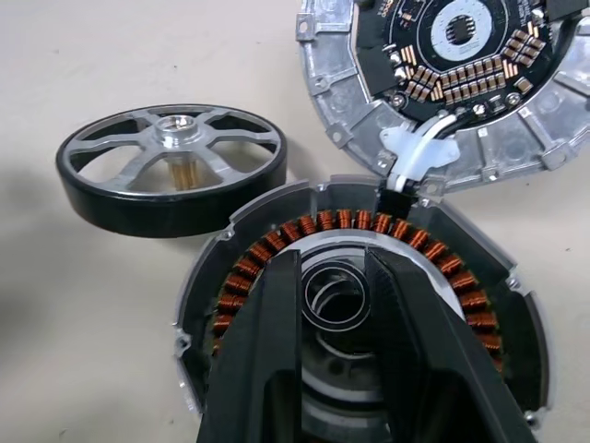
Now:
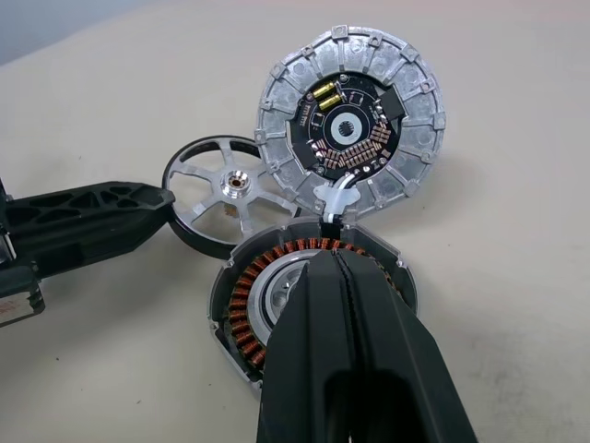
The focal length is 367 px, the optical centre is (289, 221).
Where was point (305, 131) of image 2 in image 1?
[385, 27]
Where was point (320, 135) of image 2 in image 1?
[410, 37]
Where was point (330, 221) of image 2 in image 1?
[398, 188]
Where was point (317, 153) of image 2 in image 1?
[398, 71]
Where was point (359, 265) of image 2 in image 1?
on the gripper
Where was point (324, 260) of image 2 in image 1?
on the gripper
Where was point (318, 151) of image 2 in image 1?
[400, 68]
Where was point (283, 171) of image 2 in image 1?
[335, 93]
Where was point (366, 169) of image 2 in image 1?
[478, 110]
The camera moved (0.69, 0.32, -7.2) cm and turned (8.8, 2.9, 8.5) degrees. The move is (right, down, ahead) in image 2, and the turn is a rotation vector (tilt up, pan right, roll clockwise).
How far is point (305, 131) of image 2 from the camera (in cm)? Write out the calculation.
Match in image 1: (385, 27)
Lens distortion: small
With the camera's turn undone = (385, 27) rotated by (-8.8, -2.9, -8.5) degrees = (336, 86)
Disparity in y = 86 − 131 = -45 px
Pixels from centre = 86 − 221 = -135 px
Depth = (focal length × move down − pixels from centre × move ahead) / disparity = (367 × 0.32 − (-135) × (-7.2)) / (-45) = (117.44 − 972) / (-45) = -854.56 / (-45) = 19.0 cm
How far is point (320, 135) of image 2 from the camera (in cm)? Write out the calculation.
Match in image 1: (410, 37)
Lens distortion: small
With the camera's turn undone = (410, 37) rotated by (-8.8, -2.9, -8.5) degrees = (361, 92)
Disparity in y = 92 − 135 = -43 px
Pixels from centre = 92 − 221 = -129 px
Depth = (focal length × move down − pixels from centre × move ahead) / disparity = (367 × 0.32 − (-129) × (-7.2)) / (-43) = (117.44 − 928.8) / (-43) = -811.36 / (-43) = 18.9 cm
